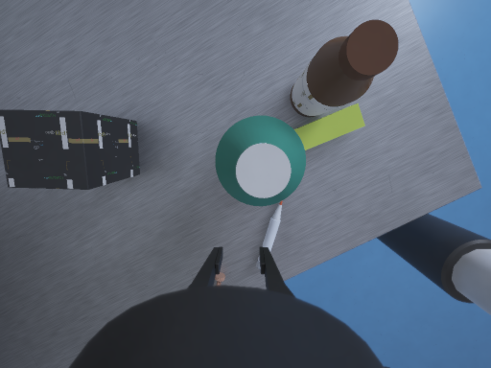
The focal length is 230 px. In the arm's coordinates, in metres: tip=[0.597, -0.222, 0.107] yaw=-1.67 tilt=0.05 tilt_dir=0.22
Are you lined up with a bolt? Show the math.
Bolt: pixel (220, 278)
Going straight down, the gripper lands at: (247, 193)
Offset right in the picture: about -0.037 m
Offset up in the picture: about -0.115 m
Picture right, in the arm's axes = (cos(yaw), sin(yaw)) = (cos(-1.67), sin(-1.67)) = (-0.099, -0.995)
Picture up, in the arm's axes = (-sin(yaw), cos(yaw)) = (0.995, -0.099)
Move = offset right * picture right + offset up * picture up = -0.037 * (-0.099, -0.995) + (-0.115) * (0.995, -0.099) = (-0.111, 0.048) m
Goal = tip + move = (0.597, -0.222) + (-0.111, 0.048) = (0.486, -0.174) m
Distance to move = sqrt((-0.111)^2 + 0.048^2) = 0.121 m
Lined up (within 0.02 m)? 0.121 >= 0.02, so no
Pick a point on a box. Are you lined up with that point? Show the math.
Box: pixel (67, 149)
Going straight down, the gripper lands at: (247, 193)
Offset right in the picture: about -0.155 m
Offset up in the picture: about 0.062 m
Picture right, in the arm's axes = (cos(yaw), sin(yaw)) = (cos(-1.67), sin(-1.67)) = (-0.099, -0.995)
Picture up, in the arm's axes = (-sin(yaw), cos(yaw)) = (0.995, -0.099)
Move = offset right * picture right + offset up * picture up = -0.155 * (-0.099, -0.995) + 0.062 * (0.995, -0.099) = (0.077, 0.148) m
Goal = tip + move = (0.597, -0.222) + (0.077, 0.148) = (0.674, -0.074) m
Distance to move = sqrt(0.077^2 + 0.148^2) = 0.167 m
Lined up (within 0.02 m)? 0.167 >= 0.02, so no
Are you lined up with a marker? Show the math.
Marker: pixel (271, 230)
Going straight down, the gripper lands at: (247, 193)
Offset right in the picture: about 0.033 m
Offset up in the picture: about -0.047 m
Picture right, in the arm's axes = (cos(yaw), sin(yaw)) = (cos(-1.67), sin(-1.67)) = (-0.099, -0.995)
Picture up, in the arm's axes = (-sin(yaw), cos(yaw)) = (0.995, -0.099)
Move = offset right * picture right + offset up * picture up = 0.033 * (-0.099, -0.995) + (-0.047) * (0.995, -0.099) = (-0.050, -0.028) m
Goal = tip + move = (0.597, -0.222) + (-0.050, -0.028) = (0.547, -0.250) m
Distance to move = sqrt((-0.050)^2 + (-0.028)^2) = 0.057 m
Lined up (within 0.02 m)? 0.057 >= 0.02, so no
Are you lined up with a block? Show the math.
Block: pixel (331, 126)
Going straight down, the gripper lands at: (247, 193)
Offset right in the picture: about 0.098 m
Offset up in the picture: about 0.083 m
Picture right, in the arm's axes = (cos(yaw), sin(yaw)) = (cos(-1.67), sin(-1.67)) = (-0.099, -0.995)
Picture up, in the arm's axes = (-sin(yaw), cos(yaw)) = (0.995, -0.099)
Move = offset right * picture right + offset up * picture up = 0.098 * (-0.099, -0.995) + 0.083 * (0.995, -0.099) = (0.073, -0.106) m
Goal = tip + move = (0.597, -0.222) + (0.073, -0.106) = (0.670, -0.328) m
Distance to move = sqrt(0.073^2 + (-0.106)^2) = 0.129 m
Lined up (within 0.02 m)? 0.129 >= 0.02, so no
